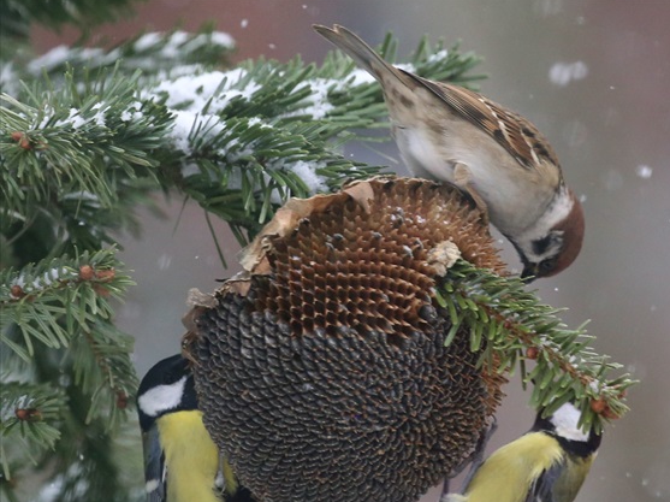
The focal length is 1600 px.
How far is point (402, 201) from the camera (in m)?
0.517
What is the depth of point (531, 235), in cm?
66.6
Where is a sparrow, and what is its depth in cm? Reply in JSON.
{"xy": [480, 158], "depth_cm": 63.4}
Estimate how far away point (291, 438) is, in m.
0.515
